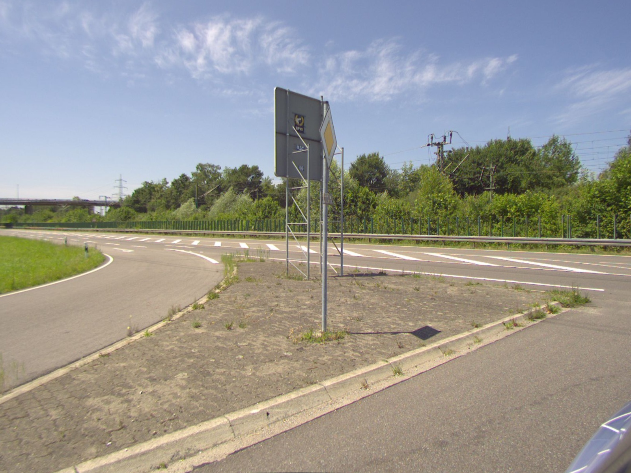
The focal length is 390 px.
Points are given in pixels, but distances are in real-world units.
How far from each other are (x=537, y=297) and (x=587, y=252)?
14428mm

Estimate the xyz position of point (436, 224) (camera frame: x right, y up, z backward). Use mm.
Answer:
(8802, 837, -28869)

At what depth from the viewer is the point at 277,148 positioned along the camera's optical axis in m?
11.4

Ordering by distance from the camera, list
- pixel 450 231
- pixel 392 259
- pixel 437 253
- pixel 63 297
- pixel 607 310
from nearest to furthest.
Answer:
pixel 607 310, pixel 63 297, pixel 392 259, pixel 437 253, pixel 450 231

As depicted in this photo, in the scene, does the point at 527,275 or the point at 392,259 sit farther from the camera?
the point at 392,259

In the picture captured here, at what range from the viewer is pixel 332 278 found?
1118 cm

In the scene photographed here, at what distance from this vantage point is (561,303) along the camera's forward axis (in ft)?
26.8

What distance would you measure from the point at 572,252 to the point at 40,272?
23.4 meters

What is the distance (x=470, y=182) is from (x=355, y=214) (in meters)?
29.5

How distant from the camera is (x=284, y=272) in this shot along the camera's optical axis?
12.1m

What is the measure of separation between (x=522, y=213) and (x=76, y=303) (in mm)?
25689

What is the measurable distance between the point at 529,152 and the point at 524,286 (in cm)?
5373

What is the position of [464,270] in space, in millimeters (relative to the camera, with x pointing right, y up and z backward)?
(5265, -1176, -14152)

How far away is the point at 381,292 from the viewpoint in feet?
28.6

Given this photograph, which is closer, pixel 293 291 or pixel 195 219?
pixel 293 291

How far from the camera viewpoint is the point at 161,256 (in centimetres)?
2128

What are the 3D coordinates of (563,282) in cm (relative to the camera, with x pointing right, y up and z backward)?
(708, -125, -1152)

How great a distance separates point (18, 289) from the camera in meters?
10.3

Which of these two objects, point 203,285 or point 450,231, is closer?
point 203,285

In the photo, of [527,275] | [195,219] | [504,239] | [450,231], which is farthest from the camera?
[195,219]

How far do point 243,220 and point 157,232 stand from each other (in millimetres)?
17475

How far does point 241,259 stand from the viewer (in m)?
17.6

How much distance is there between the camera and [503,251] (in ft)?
71.0
